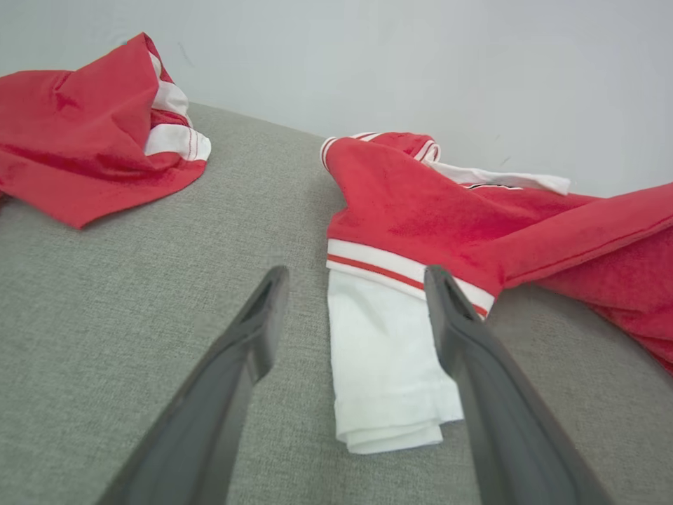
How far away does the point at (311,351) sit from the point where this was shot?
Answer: 17.9 cm
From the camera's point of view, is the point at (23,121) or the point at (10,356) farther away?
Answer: the point at (23,121)
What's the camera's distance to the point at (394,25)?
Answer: 48.2 cm
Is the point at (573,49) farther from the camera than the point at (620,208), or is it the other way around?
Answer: the point at (573,49)
